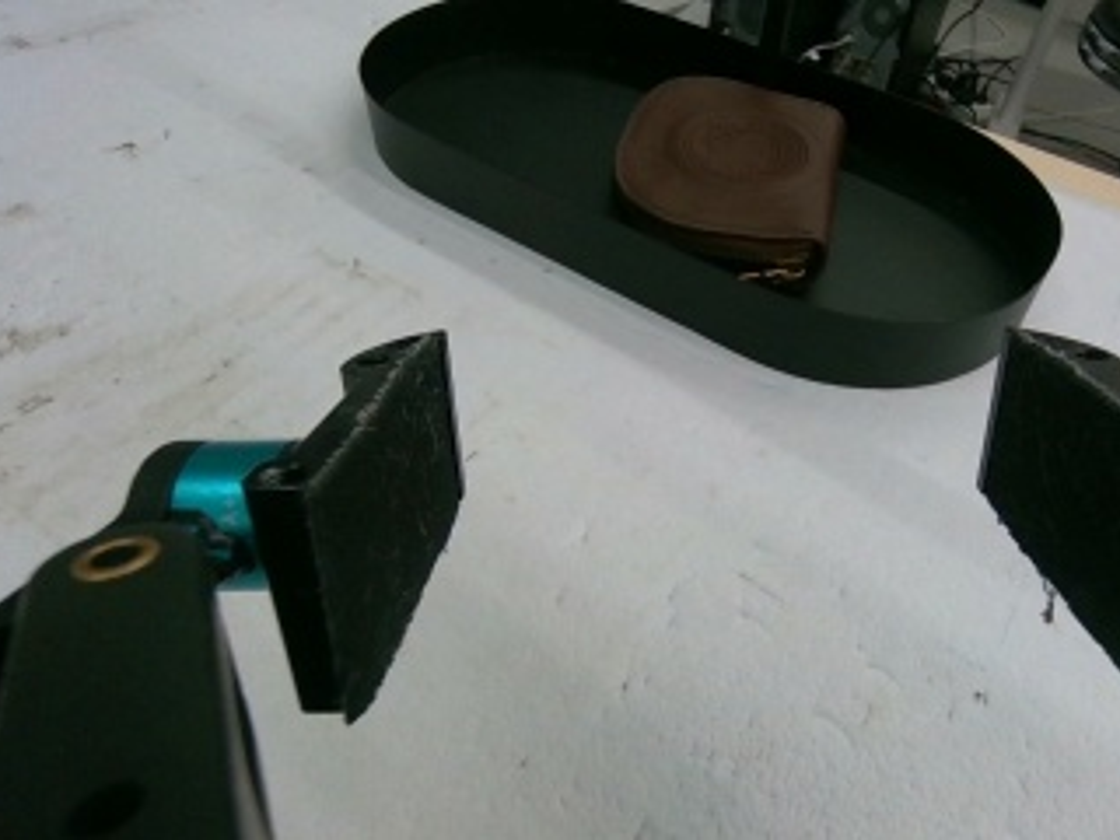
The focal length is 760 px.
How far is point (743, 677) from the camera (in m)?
0.18
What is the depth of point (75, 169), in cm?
29.6
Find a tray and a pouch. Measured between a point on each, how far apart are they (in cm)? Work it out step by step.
Tray: pixel (897, 341), depth ~ 23.4 cm
Pouch: pixel (726, 166), depth ~ 28.1 cm
Difference across the image ~ 8.5 cm
Depth difference = 28.1 - 23.4 = 4.7 cm
Straight-line distance = sqrt(difference across the image**2 + depth difference**2) = sqrt(8.5**2 + 4.7**2) = 9.7 cm
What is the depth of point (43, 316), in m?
0.24
